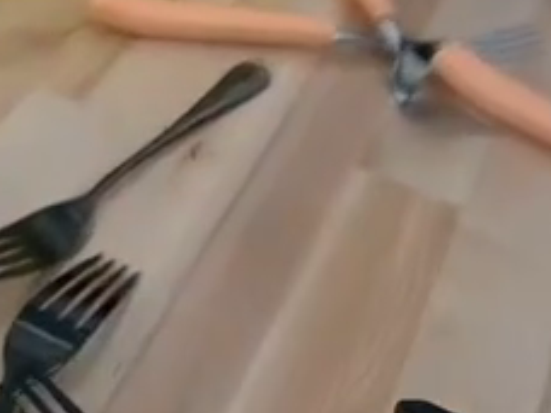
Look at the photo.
The z-distance from the camera to pixel (151, 283) is 26.3 centimetres.
Along the camera's viewing axis, pixel (37, 49) is 33.8 centimetres out.
From the viewpoint of this photo, pixel (474, 281) is 29.5 centimetres away.
